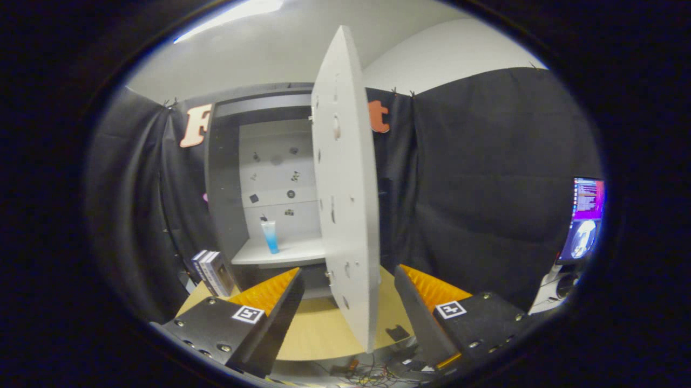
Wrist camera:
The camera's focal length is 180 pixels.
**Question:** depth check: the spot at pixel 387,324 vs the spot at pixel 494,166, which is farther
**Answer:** It's the spot at pixel 494,166.

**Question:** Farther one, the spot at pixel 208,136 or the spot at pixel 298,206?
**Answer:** The spot at pixel 298,206.

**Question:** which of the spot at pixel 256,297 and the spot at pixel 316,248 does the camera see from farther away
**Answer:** The more distant is the spot at pixel 316,248.

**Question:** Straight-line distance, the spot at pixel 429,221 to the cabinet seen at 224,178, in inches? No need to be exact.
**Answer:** Roughly 45 inches.

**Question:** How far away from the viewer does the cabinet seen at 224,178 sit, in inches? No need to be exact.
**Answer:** About 21 inches from the camera.

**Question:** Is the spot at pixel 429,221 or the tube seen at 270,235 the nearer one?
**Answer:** I'd say the tube seen at 270,235.

